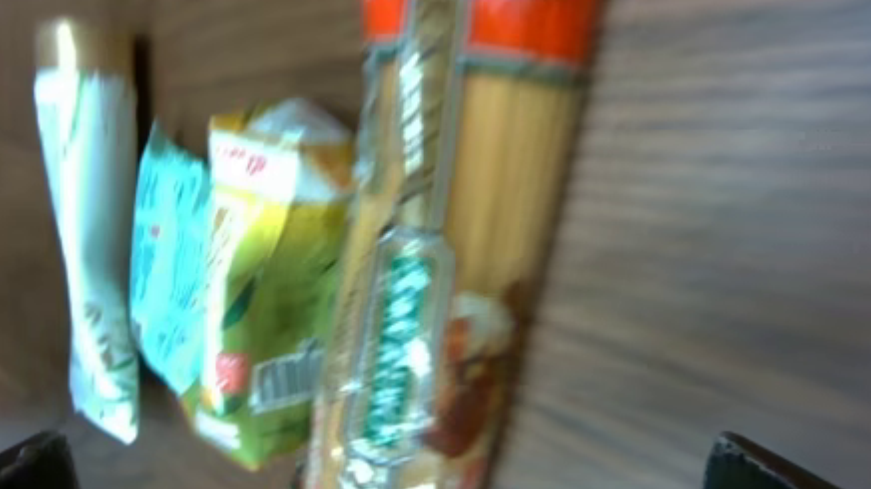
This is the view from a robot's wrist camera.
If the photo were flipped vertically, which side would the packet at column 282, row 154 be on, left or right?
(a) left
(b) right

(a) left

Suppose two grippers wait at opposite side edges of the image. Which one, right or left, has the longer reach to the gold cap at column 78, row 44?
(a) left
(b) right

(b) right

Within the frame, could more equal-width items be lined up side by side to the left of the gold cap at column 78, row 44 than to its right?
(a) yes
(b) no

(b) no

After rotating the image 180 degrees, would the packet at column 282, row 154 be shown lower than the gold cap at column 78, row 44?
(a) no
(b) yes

(a) no

